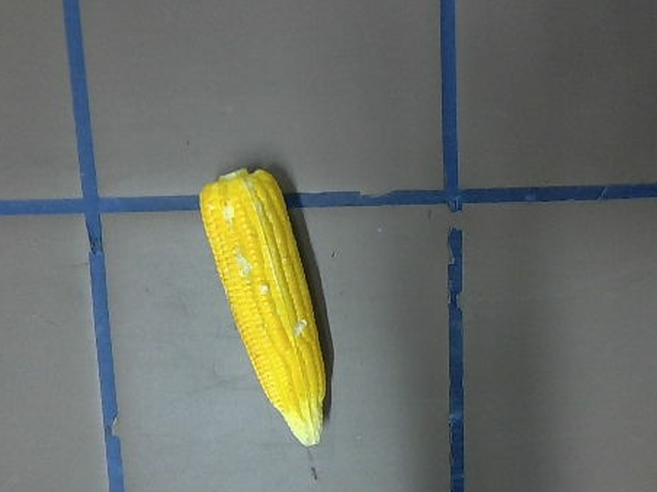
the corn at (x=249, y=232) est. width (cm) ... 4.8
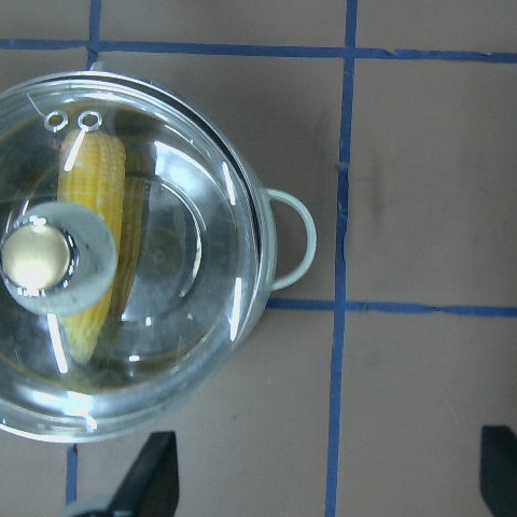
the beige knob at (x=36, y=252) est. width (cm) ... 3.9
